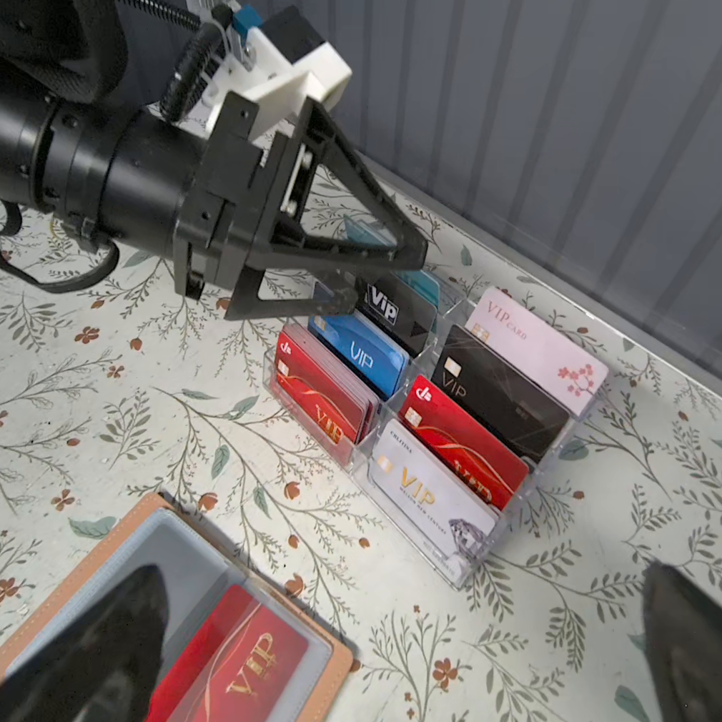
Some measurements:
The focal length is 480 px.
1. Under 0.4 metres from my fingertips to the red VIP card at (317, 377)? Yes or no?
yes
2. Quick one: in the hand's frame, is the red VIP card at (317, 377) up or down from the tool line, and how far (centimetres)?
down 9.3 centimetres
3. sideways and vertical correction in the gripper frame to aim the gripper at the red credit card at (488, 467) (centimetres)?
right 5.0 centimetres, then down 11.6 centimetres
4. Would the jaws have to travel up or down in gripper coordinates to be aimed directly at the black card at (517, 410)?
down
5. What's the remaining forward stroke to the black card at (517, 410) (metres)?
0.173 metres
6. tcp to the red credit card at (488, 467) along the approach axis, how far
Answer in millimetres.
157 millimetres
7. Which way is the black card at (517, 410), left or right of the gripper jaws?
right
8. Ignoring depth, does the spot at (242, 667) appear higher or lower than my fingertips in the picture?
lower
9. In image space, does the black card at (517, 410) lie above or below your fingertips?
above
